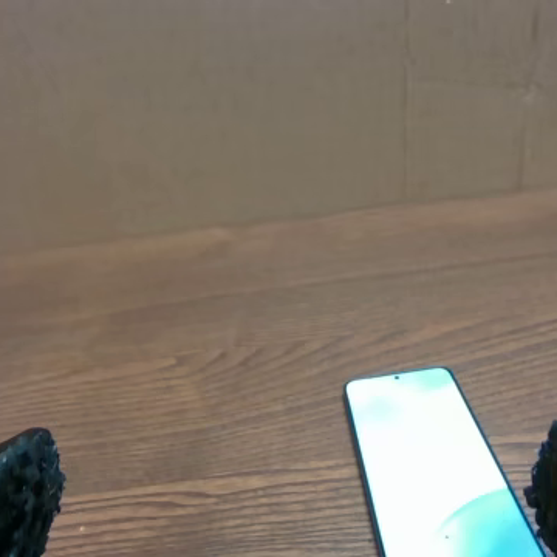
1. Give the sideways, vertical and forward/back distances from the fingertips to the phone seen at x=447, y=512.
To bring the fingertips to the phone seen at x=447, y=512, the gripper must move 7.3 cm to the right, 14.7 cm down and 10.6 cm forward.
